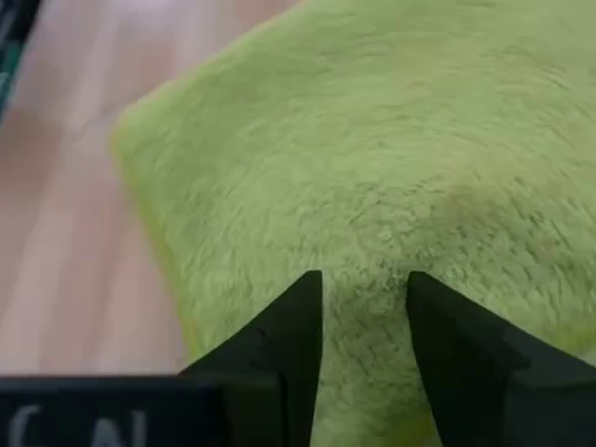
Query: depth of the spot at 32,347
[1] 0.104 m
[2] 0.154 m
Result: [2] 0.154 m
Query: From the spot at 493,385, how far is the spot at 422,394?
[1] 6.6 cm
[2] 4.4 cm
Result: [2] 4.4 cm
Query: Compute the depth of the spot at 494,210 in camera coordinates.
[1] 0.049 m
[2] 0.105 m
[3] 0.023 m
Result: [2] 0.105 m
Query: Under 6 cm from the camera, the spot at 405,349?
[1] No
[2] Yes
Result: [1] No
